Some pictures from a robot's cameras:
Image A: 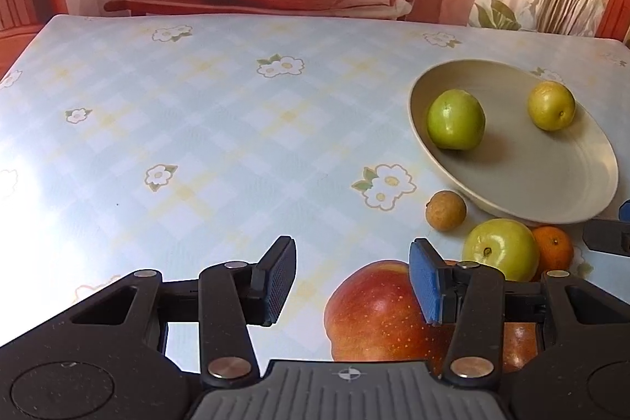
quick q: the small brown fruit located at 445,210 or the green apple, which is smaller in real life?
the small brown fruit
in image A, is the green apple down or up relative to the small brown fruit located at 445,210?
up
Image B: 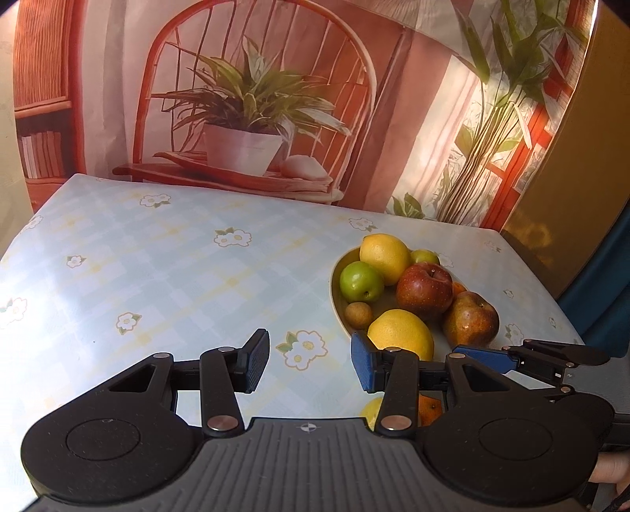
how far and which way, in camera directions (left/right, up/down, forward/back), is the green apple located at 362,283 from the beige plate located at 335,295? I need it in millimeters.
right by 25mm, up by 12mm, back by 0mm
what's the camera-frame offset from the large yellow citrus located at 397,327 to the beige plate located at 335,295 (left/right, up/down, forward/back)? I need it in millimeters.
left by 46mm, up by 22mm, forward by 49mm
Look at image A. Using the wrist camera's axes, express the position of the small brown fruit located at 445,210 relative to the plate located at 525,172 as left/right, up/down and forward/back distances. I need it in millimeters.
left by 84mm, down by 21mm, back by 57mm
